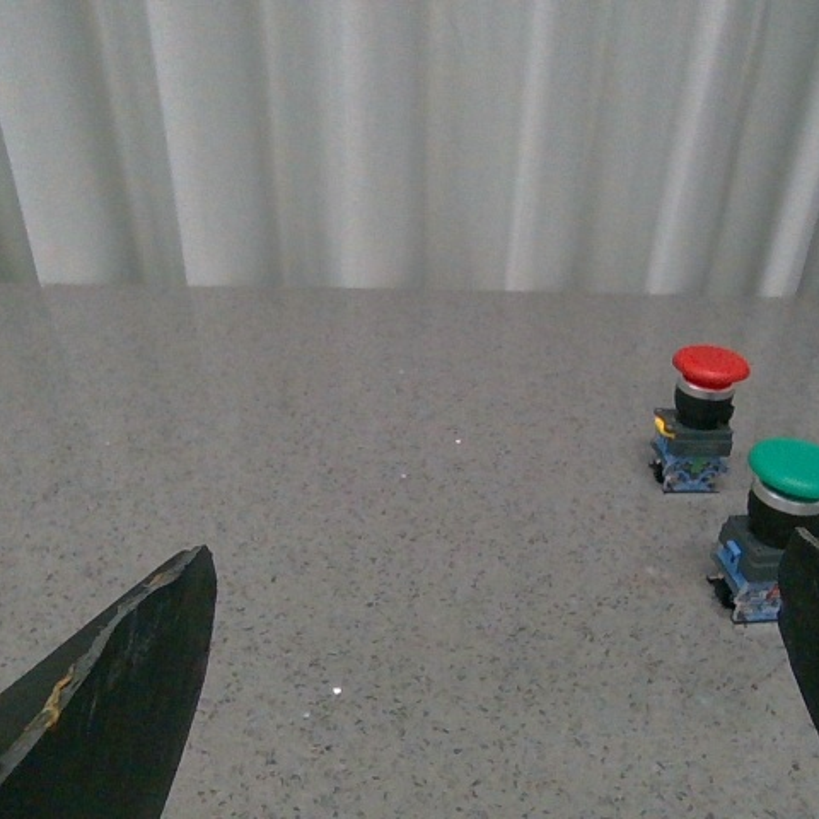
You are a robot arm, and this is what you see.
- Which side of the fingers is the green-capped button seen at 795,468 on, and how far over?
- Estimate: 0.144 m right.
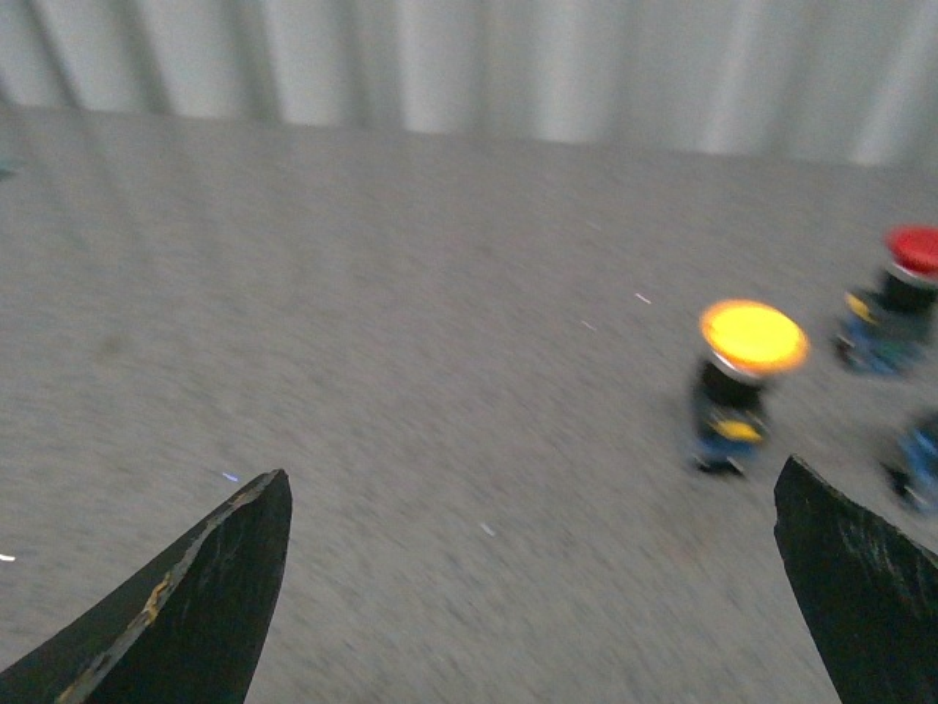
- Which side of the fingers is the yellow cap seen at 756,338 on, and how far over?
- Estimate: 0.111 m right.
